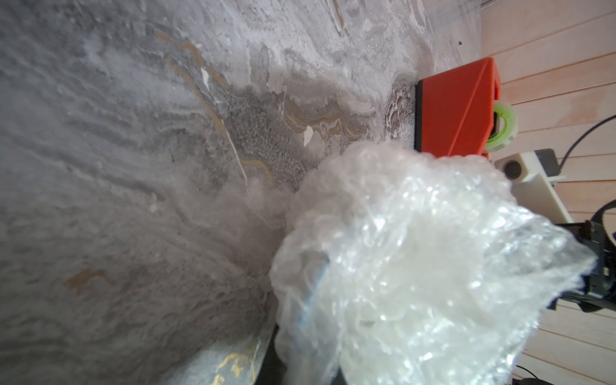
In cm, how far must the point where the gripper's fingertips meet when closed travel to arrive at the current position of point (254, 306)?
2.7

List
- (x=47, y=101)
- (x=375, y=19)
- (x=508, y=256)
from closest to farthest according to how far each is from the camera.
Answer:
1. (x=47, y=101)
2. (x=508, y=256)
3. (x=375, y=19)

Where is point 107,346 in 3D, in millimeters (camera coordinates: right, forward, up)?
(-64, 71, -46)

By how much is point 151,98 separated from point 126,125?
13 mm

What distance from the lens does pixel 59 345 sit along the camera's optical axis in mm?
64

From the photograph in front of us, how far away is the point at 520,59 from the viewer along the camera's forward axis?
1.691 feet

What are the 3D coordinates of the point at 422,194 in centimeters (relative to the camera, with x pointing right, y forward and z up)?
(4.3, 7.7, 0.1)

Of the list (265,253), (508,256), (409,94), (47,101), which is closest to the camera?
(47,101)

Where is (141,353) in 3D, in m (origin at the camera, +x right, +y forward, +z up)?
(-0.058, 0.077, -0.052)

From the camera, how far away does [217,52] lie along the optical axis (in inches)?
3.70

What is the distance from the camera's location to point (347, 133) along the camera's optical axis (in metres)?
0.16

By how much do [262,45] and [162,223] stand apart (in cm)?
9.2

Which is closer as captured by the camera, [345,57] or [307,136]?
[307,136]

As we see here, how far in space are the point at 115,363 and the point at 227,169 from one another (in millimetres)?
75

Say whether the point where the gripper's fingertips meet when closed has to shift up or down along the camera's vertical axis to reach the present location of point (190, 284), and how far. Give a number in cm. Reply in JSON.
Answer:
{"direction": "up", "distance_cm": 1.7}

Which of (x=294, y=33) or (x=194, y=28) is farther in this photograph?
(x=294, y=33)

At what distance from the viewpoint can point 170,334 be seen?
83mm

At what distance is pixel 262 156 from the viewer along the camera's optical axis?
110mm

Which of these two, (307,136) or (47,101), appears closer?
(47,101)

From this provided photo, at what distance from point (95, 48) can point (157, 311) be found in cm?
8.6

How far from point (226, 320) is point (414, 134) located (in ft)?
0.82

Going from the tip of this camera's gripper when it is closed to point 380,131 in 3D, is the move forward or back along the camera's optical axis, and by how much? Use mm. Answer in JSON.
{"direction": "forward", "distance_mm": 96}

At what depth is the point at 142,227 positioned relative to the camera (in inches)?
3.03

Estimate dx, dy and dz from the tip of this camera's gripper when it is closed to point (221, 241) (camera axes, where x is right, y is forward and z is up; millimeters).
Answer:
(-36, 1, 32)

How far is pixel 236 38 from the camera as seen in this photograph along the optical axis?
0.10m

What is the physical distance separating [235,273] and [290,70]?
10.5 centimetres

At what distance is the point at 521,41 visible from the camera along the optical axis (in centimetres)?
51.1
